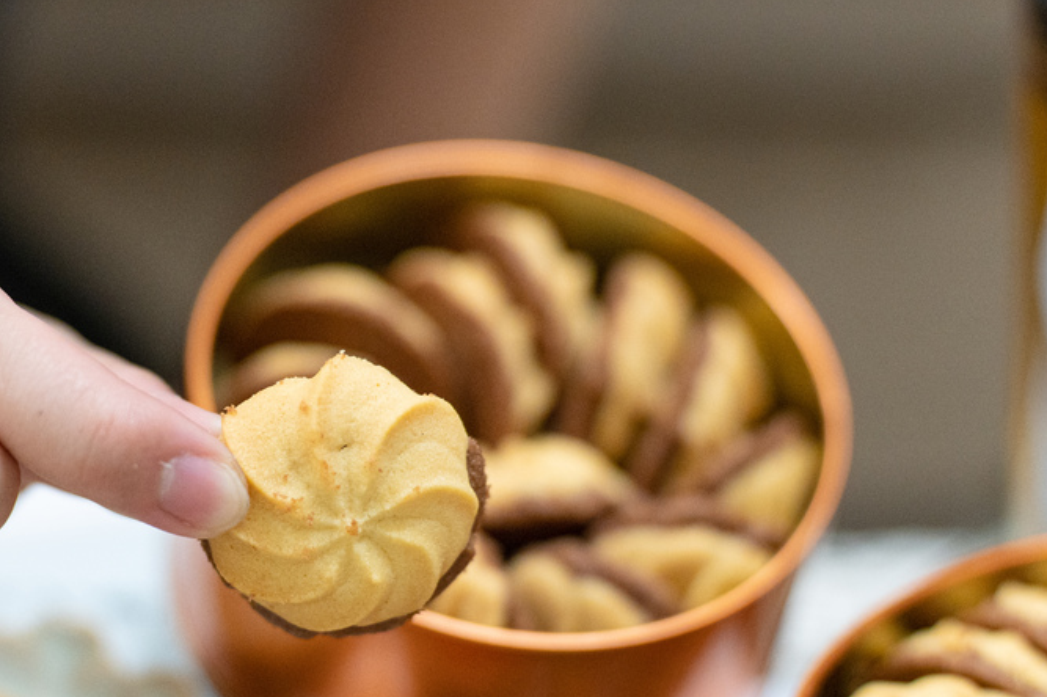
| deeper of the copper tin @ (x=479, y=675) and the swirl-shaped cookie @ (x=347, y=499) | The copper tin |
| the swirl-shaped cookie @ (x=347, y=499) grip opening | 1.6 inches |
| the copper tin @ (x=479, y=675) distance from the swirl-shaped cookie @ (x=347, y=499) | 2.8 inches |
